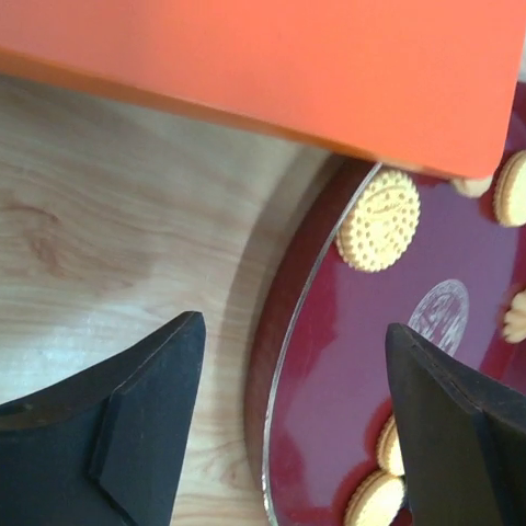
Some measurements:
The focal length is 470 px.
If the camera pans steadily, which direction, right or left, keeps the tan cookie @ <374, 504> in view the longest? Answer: Right.
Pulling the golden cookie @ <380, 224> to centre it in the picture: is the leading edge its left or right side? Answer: Left.
